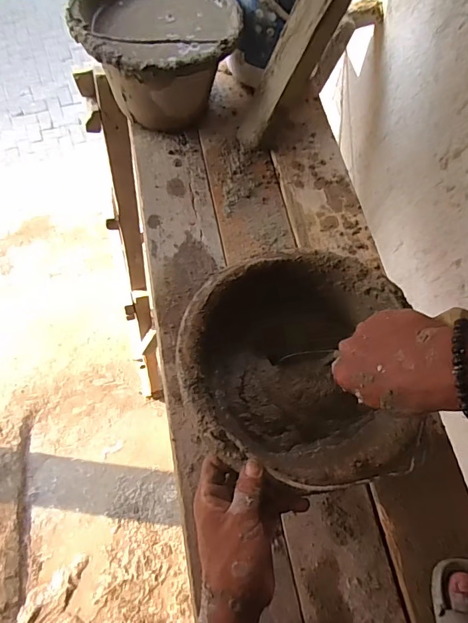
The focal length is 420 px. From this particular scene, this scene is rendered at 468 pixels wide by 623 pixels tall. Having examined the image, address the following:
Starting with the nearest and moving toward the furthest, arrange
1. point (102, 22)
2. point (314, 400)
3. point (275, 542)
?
1. point (314, 400)
2. point (275, 542)
3. point (102, 22)

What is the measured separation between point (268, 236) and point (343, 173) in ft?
0.569

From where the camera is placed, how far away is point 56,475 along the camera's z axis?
2.438 meters

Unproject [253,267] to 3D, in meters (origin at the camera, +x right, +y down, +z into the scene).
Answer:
(0.022, -0.049, 0.465)

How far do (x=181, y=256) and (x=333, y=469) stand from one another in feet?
1.284

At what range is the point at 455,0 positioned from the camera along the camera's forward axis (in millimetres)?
782

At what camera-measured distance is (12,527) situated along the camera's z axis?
7.391ft

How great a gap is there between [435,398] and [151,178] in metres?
0.573

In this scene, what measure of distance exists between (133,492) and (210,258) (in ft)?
6.975

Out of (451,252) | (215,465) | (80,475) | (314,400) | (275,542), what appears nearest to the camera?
(215,465)

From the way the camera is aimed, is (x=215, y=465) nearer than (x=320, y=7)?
Yes

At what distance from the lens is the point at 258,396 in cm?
45.1

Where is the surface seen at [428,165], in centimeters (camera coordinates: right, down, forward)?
(44.0, -32.9, 94.9)

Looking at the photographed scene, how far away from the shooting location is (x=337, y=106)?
132.7 centimetres

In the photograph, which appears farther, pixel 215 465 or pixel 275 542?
pixel 275 542

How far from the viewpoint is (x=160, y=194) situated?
27.00 inches

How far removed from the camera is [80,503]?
2.386m

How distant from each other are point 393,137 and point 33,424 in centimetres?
241.1

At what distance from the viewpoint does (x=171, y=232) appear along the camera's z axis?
660 mm

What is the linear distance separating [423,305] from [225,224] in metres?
0.651

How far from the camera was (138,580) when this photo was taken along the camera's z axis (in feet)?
7.254

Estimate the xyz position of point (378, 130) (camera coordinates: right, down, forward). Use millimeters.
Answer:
(384, -480, 1118)

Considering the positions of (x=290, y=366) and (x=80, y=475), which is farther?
(x=80, y=475)
